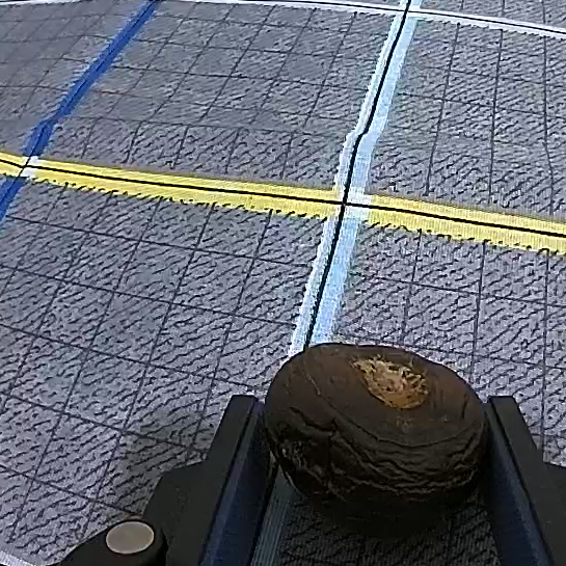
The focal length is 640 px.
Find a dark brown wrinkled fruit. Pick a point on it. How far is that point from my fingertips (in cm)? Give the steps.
Where the fingertips would meet: at (370, 428), depth ≈ 12.9 cm
Dark brown wrinkled fruit: at (374, 430), depth ≈ 9.8 cm
Forward = object depth - fingertip depth = 9.8 - 12.9 = -3.1 cm
Right of the fingertips ≈ 0.0 cm
Down from the fingertips ≈ -0.9 cm
Straight-line distance = √(forward² + right² + down²) = √((-3.1)² + 0.0² + (-0.9)²) = 3.2 cm
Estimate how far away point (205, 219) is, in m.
0.166
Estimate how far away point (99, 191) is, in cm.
17.4
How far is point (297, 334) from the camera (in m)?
0.143
